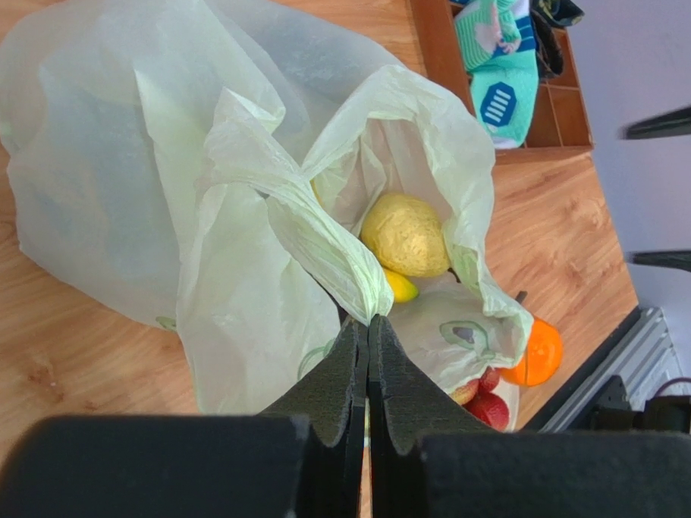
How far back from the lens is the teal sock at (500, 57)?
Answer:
22.4 inches.
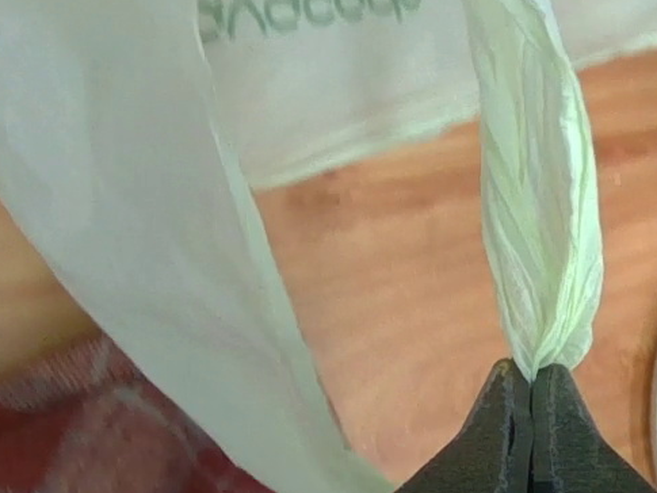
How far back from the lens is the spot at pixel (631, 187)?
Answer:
16.4 inches.
